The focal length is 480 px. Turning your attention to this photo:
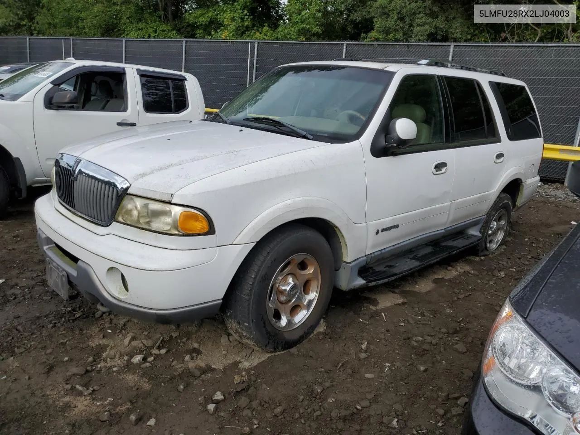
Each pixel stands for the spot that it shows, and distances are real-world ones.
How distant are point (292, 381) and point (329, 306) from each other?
3.30 feet

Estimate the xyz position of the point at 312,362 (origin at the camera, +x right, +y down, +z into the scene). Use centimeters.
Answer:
(14, 93, 306)

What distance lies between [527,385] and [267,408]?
1.47 m

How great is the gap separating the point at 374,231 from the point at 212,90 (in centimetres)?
1060

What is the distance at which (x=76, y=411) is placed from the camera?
2.53 m

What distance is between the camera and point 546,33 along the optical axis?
699 inches

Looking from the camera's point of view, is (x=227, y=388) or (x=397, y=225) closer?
(x=227, y=388)

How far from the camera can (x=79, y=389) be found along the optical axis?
8.82ft

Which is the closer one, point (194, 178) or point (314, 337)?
point (194, 178)

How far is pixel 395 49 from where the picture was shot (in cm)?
1020

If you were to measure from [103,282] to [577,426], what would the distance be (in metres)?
2.23

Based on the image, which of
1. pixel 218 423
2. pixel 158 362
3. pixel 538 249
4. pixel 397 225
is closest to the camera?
pixel 218 423

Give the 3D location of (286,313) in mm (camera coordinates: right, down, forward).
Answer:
(-22, 626, 3092)

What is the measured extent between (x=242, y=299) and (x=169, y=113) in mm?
4555

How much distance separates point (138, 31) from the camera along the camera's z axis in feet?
76.3

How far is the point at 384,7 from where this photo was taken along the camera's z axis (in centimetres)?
1822

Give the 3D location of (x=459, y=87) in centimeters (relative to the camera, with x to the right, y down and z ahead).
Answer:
(153, -118, 429)

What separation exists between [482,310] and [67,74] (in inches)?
210

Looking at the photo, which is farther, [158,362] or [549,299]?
[158,362]

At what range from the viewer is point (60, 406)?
8.38 ft

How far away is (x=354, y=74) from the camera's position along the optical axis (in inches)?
146

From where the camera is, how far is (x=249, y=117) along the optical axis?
3777mm

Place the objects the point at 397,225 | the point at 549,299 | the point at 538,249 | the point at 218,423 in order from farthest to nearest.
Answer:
1. the point at 538,249
2. the point at 397,225
3. the point at 218,423
4. the point at 549,299
